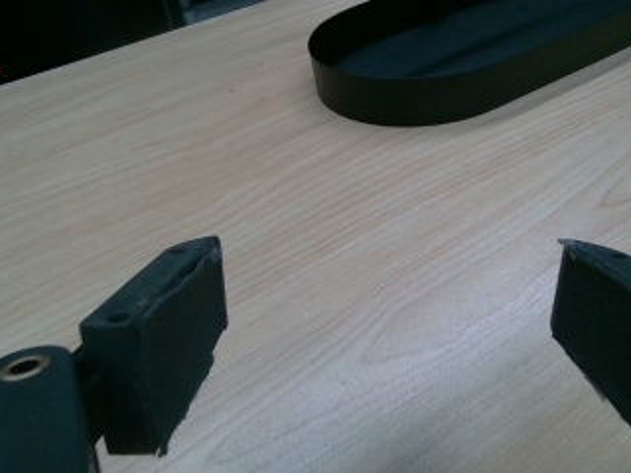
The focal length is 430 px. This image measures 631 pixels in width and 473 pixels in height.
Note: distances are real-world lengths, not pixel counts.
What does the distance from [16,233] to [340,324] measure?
197 mm

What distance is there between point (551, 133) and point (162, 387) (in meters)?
0.23

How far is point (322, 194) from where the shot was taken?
225 millimetres

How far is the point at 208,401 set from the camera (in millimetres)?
155

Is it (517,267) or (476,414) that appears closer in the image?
(476,414)

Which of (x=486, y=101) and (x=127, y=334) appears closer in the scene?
(x=127, y=334)

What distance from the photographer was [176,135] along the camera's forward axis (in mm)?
299

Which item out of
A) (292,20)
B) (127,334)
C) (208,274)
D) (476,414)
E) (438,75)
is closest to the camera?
(127,334)

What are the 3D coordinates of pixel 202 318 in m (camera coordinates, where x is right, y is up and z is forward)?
(-0.022, -0.016, 0.087)

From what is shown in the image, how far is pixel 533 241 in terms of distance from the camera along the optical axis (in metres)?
0.17

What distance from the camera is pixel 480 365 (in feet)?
0.47

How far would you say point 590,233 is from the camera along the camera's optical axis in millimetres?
172

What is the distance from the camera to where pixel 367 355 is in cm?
15.4

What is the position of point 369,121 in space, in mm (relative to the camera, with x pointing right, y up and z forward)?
(34, 71, 263)

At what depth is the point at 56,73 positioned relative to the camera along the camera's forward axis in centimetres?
42.8

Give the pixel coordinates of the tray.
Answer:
(482,60)

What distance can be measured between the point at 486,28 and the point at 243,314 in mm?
297

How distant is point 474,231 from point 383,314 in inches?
2.31
